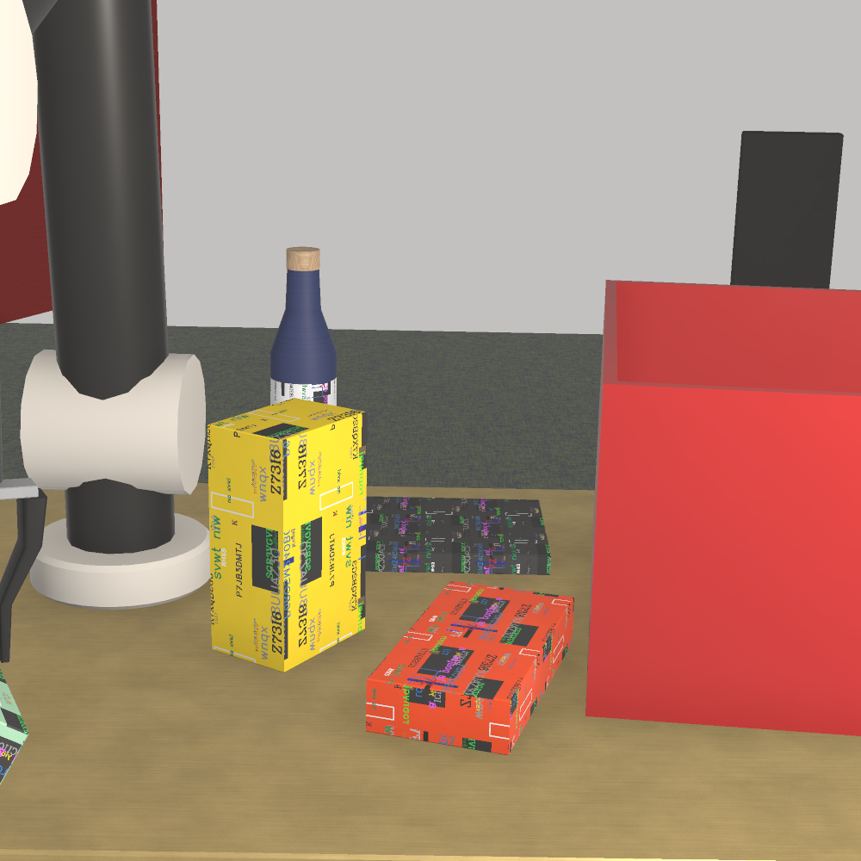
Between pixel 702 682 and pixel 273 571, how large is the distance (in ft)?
0.950

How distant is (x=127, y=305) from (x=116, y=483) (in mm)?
137

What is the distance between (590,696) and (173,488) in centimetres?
36.0

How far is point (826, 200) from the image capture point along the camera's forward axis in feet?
11.876

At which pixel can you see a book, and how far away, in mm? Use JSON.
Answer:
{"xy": [455, 535], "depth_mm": 1229}

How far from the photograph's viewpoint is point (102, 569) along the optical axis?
109.3 centimetres

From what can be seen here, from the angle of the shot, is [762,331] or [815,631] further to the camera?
[762,331]

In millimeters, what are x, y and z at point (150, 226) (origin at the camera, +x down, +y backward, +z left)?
(-147, -1062, 201)

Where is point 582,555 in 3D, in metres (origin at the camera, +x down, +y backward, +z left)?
(0.105, -1.238, -0.127)

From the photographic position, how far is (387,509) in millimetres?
1292

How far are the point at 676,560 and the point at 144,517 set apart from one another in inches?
16.64

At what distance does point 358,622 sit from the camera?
1070 mm

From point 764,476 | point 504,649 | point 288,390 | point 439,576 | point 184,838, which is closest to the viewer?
point 184,838

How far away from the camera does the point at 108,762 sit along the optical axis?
2.884ft

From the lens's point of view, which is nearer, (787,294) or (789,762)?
(789,762)

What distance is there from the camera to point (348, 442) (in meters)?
1.022

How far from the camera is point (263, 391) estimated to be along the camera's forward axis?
477.6 cm

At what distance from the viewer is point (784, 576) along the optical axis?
910mm
